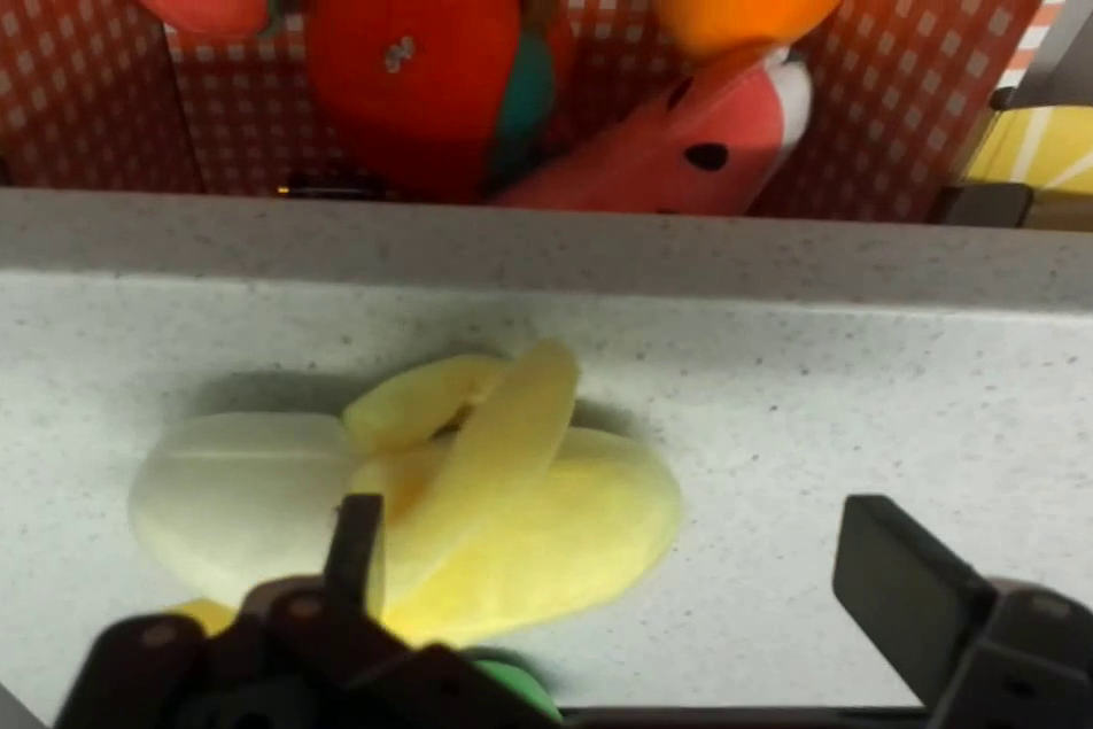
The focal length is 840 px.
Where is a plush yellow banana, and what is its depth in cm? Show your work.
Position in the image: (529, 501)
Edge pixels: (172, 570), (652, 454)
Apparent size = √((652 − 172)² + (570 − 454)²) = 494 px
Actual size ≈ 11.6 cm
Distance from the camera = focal length × actual size ÷ apparent size = 840 × 11.6 ÷ 494 = 19.7 cm
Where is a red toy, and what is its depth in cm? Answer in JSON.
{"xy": [688, 159], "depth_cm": 23.7}
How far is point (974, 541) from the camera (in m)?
0.253
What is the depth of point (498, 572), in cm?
18.7
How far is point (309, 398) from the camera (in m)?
0.209
